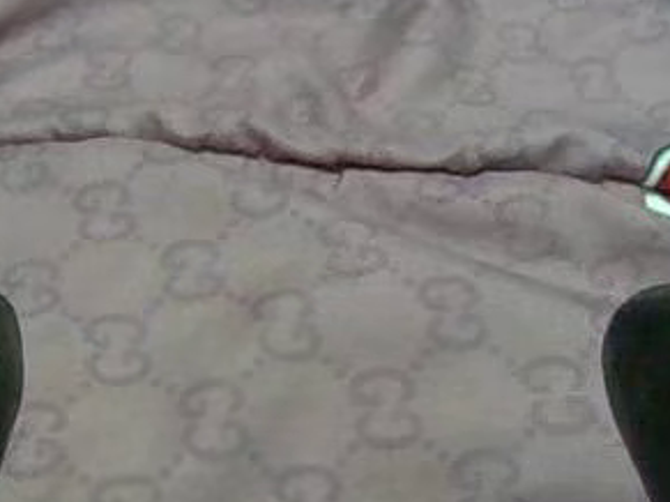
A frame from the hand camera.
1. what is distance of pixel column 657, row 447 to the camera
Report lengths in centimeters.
Around 9.3 cm
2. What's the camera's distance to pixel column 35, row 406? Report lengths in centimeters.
Around 17.0 cm
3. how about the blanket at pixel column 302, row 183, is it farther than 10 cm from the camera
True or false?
True
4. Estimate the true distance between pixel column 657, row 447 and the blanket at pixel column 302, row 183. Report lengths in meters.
Around 0.135 m
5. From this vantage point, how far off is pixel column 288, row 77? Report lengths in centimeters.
Around 24.2 cm
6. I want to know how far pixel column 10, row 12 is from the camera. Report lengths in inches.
Around 9.8 in
